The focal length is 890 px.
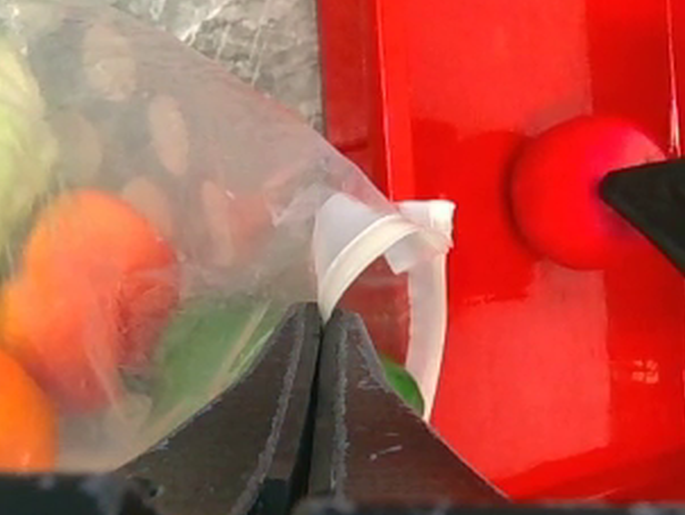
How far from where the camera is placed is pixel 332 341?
5.01 inches

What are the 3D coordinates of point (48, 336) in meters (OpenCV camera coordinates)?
(-0.089, 0.024, 0.274)

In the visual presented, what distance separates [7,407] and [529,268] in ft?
0.98

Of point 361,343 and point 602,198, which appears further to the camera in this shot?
point 602,198

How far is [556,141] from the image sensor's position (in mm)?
450

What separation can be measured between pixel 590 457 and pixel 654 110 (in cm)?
21.1

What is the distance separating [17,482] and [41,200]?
0.847 ft

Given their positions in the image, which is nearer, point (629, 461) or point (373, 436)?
point (373, 436)

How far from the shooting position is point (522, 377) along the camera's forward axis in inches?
18.82

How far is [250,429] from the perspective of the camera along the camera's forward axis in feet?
0.30

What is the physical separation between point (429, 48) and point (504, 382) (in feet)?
0.58

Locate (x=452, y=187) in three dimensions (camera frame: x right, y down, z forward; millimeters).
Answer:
(56, -36, 452)

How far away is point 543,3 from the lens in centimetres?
48.6

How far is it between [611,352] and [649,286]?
0.05m

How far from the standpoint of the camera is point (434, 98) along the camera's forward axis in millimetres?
445

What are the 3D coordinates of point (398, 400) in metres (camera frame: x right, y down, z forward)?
(0.006, 0.016, 0.102)

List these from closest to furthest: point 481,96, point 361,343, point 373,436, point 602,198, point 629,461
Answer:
1. point 373,436
2. point 361,343
3. point 602,198
4. point 481,96
5. point 629,461

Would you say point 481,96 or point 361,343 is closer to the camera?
point 361,343

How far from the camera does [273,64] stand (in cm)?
40.2

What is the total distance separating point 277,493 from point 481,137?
40.2cm

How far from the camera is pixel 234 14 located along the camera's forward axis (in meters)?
0.39

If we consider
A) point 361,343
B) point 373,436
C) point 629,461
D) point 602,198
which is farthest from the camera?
point 629,461

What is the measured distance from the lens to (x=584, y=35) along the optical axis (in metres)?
0.50
